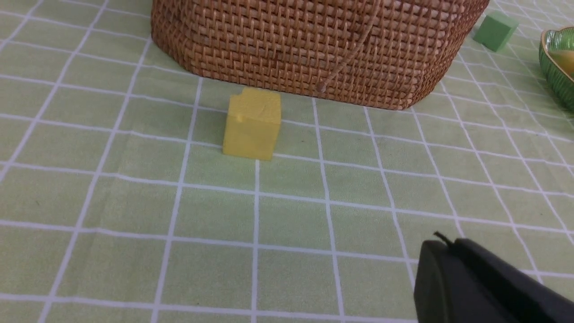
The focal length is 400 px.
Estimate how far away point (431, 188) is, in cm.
32.7
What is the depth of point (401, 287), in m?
0.246
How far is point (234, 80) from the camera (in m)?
0.340
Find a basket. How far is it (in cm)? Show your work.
Position in the image: (314, 44)
Opposite edges: (168, 55), (455, 55)
Size in the image = 455 - 168 = 287 px
Real size ≈ 24.6 cm
Depth = focal length * real size / size in the image = 400 * 24.6 / 287 = 34.3 cm
